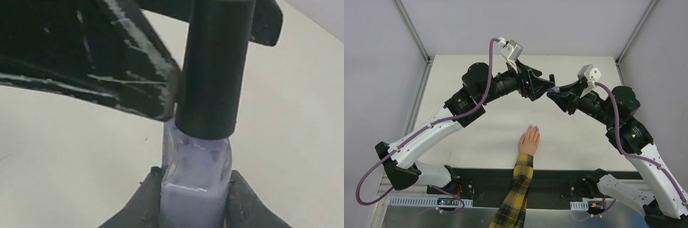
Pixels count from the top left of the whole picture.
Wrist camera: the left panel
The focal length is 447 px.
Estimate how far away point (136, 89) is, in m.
0.102
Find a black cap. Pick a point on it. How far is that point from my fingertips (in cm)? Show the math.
Where the fingertips would meet: at (195, 181), depth ≈ 14.9 cm
Black cap: at (215, 62), depth ≈ 10.6 cm
Forward = object depth - fingertip depth = 10.6 - 14.9 = -4.3 cm
Right of the fingertips ≈ 0.5 cm
Down from the fingertips ≈ -3.3 cm
Total distance = √(forward² + right² + down²) = √((-4.3)² + 0.5² + (-3.3)²) = 5.4 cm
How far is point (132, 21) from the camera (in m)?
0.096
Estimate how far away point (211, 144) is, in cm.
11.2
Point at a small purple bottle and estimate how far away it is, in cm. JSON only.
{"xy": [193, 209], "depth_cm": 11.2}
